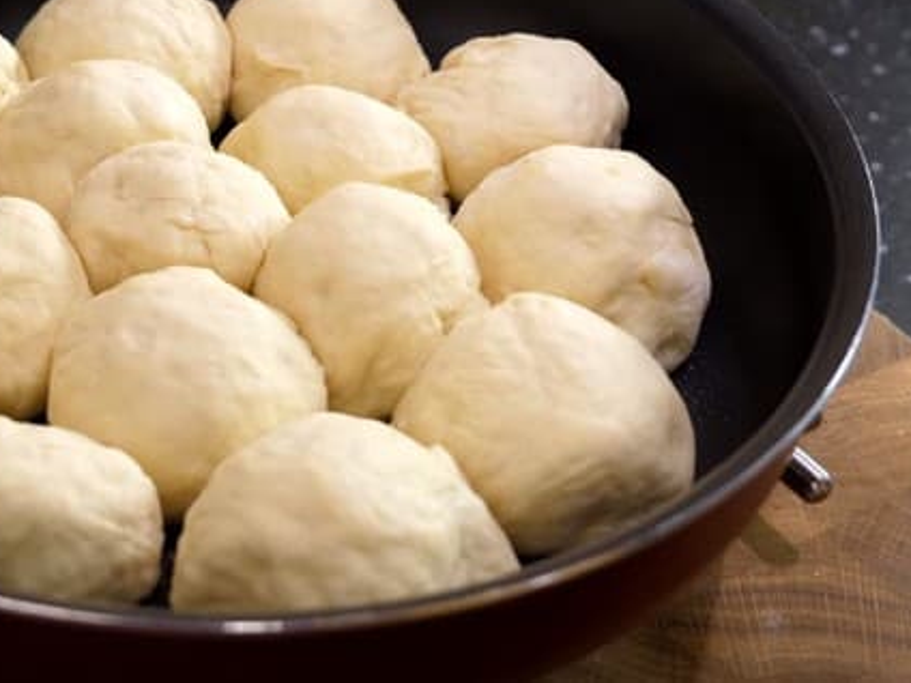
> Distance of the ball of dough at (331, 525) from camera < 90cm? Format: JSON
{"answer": true}
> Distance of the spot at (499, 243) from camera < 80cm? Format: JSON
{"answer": true}
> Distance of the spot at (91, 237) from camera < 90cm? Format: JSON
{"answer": true}
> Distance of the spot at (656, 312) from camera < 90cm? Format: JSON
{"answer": true}
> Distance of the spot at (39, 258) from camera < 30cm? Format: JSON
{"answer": false}
